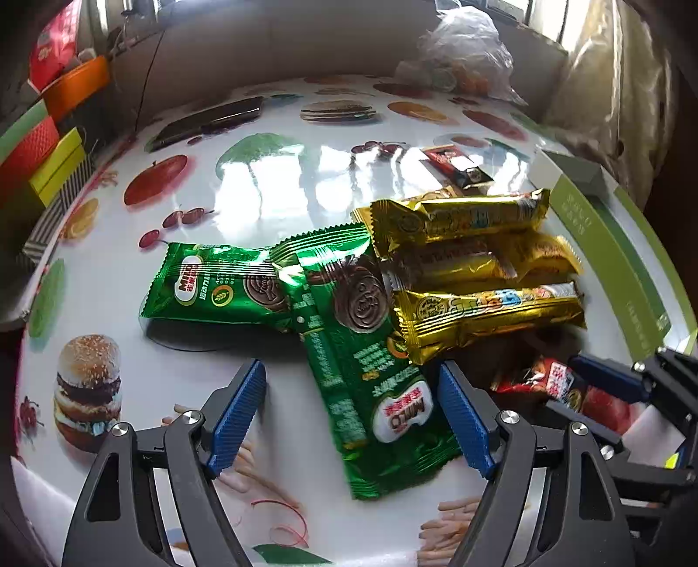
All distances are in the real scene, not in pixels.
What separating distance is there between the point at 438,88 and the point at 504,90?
0.123 m

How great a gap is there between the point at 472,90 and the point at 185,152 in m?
0.483

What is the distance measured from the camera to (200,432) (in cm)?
6.6

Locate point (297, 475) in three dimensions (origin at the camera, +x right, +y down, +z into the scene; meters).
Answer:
(-0.022, 0.079, 0.096)

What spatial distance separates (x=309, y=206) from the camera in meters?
0.177

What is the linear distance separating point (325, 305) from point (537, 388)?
0.108m

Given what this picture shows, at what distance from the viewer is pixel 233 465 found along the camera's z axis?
96 millimetres

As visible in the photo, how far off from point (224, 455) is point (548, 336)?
0.567 feet

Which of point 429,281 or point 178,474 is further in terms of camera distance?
point 429,281

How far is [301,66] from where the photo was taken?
14.79 inches

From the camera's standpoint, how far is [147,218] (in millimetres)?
178

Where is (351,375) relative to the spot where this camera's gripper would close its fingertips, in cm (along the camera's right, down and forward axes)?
(0.2, -0.3, -3.0)

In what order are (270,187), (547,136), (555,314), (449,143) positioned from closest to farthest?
1. (555,314)
2. (270,187)
3. (449,143)
4. (547,136)

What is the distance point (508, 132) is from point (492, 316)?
329mm

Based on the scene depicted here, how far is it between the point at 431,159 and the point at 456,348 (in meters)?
0.165

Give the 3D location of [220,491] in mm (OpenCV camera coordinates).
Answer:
(-59, 92, 88)

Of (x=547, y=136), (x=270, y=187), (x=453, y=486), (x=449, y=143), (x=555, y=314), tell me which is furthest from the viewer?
(x=547, y=136)

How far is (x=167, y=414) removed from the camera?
0.344 feet

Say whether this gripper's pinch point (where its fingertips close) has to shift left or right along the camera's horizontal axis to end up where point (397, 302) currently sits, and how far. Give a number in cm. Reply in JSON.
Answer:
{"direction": "right", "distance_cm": 2.2}

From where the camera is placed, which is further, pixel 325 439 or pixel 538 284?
pixel 538 284

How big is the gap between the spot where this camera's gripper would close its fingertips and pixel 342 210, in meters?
0.100

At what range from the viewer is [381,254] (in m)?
0.138

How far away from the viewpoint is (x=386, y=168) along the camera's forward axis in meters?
0.202

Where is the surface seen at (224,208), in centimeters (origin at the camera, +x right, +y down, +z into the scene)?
(-9.2, -6.3, 17.8)

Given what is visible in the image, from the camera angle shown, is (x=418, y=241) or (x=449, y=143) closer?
(x=418, y=241)

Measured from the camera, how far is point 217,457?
0.061 meters

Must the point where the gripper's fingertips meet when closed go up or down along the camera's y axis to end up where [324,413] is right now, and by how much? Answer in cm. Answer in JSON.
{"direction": "down", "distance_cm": 1.9}
